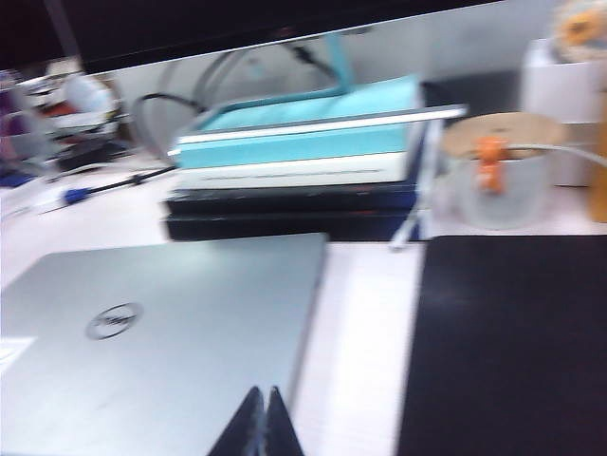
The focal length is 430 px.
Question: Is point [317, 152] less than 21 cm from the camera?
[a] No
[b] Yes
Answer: a

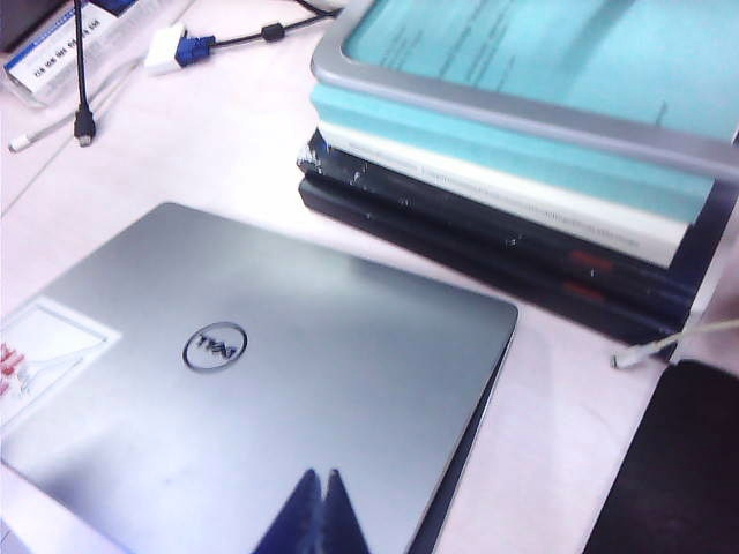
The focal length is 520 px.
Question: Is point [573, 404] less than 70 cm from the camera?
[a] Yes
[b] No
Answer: a

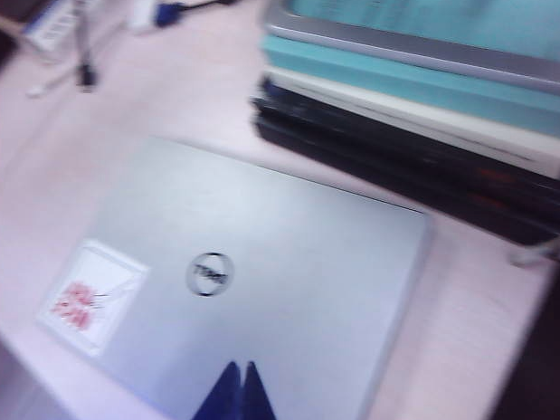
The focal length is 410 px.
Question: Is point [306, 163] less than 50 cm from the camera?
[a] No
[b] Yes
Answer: b

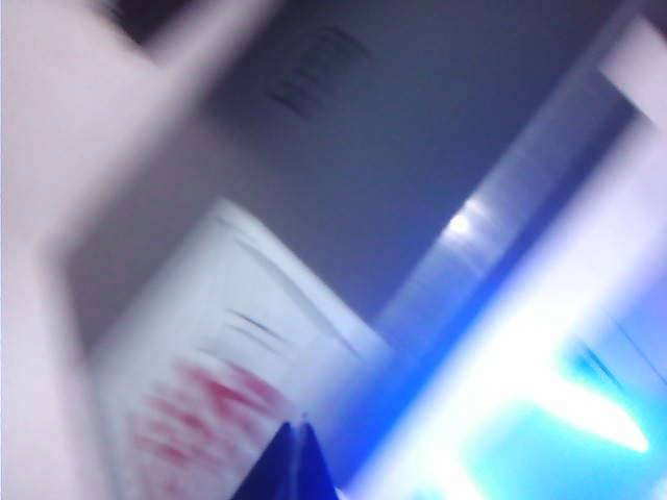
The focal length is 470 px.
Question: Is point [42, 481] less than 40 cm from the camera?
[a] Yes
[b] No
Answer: a

